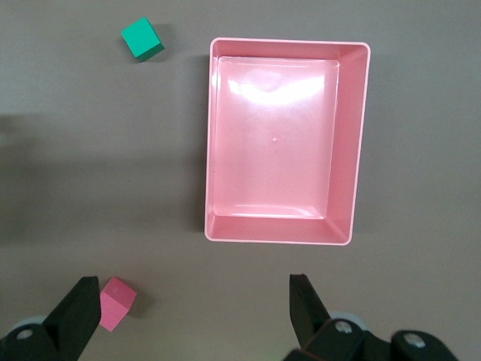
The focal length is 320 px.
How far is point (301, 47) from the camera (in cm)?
50.1
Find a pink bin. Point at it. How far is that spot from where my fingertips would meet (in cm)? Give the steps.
Where the fingertips would meet: pixel (194, 279), depth ~ 16.4 cm
Pink bin: pixel (357, 127), depth ~ 50.6 cm
Ahead = object depth - fingertip depth = 50.6 - 16.4 = 34.2 cm
Right of the fingertips ~ 23.3 cm
Down from the fingertips ~ -11.5 cm
Straight-line distance = sqrt(ahead**2 + right**2 + down**2) = sqrt(34.2**2 + 23.3**2 + (-11.5)**2) = 43.0 cm
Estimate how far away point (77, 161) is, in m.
0.614
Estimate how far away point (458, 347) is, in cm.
65.9
